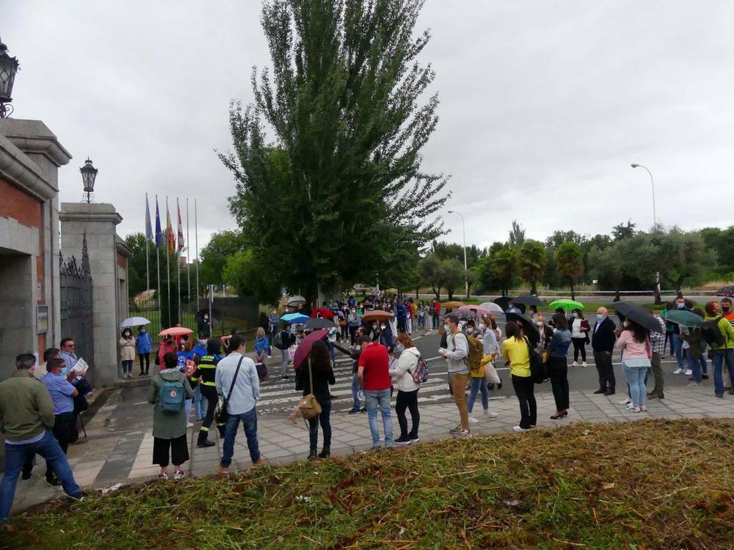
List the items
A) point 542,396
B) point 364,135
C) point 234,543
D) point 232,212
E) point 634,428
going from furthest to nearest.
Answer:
point 232,212, point 364,135, point 542,396, point 634,428, point 234,543

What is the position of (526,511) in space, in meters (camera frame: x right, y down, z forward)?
(1.39, 2.07, 4.82)

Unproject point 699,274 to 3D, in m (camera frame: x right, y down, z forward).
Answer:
(24.09, -0.02, 40.12)

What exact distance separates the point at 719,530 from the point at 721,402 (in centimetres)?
578

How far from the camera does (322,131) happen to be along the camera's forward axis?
19938 millimetres

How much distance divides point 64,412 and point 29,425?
4.77ft

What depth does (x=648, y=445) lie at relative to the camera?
6.27 m

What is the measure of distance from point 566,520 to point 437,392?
721cm

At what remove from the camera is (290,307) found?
77.8 feet

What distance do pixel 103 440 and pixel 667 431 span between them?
822 centimetres

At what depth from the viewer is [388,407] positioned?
7145mm

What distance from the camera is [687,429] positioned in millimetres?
7039

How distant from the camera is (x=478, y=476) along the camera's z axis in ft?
17.8

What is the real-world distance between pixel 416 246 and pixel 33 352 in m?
16.7

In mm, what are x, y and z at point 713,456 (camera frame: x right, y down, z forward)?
(3657, 1921, 5844)

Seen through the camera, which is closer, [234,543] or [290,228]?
[234,543]

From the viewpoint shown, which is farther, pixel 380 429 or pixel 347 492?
pixel 380 429

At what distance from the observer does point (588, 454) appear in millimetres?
5941

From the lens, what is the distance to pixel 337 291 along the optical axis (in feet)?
80.5

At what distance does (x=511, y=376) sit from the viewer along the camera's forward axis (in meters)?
8.09

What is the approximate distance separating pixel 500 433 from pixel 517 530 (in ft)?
11.3

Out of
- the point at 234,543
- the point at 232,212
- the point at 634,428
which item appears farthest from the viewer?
the point at 232,212

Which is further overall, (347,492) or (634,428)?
(634,428)
